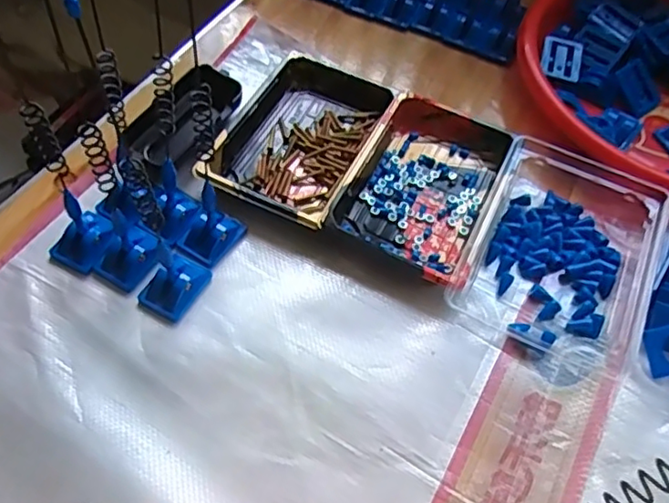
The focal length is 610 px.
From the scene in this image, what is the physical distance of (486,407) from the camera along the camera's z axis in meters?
0.390

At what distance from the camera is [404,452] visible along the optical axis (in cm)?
37.1

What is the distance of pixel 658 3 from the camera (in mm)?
603

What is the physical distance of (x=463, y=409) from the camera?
1.279 ft

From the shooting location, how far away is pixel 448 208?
0.479 meters

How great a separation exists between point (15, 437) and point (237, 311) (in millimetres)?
154

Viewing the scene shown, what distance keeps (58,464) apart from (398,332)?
22.5 centimetres

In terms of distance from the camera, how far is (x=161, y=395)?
14.89 inches

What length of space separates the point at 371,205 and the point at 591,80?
0.824ft

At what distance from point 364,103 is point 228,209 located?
0.160 metres

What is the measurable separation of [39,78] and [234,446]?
1083mm

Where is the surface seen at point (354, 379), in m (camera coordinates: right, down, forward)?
(0.013, 0.083, 0.393)

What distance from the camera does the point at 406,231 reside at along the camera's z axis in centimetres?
46.2

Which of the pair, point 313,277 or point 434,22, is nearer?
point 313,277

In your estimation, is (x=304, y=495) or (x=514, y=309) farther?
(x=514, y=309)

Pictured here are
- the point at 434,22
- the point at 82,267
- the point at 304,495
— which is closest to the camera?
the point at 304,495

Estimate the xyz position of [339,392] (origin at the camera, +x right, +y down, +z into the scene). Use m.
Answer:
(0.003, 0.090, 0.387)

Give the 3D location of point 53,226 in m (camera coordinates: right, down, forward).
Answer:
(-0.207, -0.018, 0.440)

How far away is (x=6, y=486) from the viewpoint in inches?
13.32

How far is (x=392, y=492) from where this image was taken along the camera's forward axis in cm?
35.7

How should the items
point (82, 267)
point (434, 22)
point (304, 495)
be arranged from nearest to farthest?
point (304, 495), point (82, 267), point (434, 22)

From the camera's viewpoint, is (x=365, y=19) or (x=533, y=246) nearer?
(x=533, y=246)

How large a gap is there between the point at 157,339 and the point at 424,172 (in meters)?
0.247
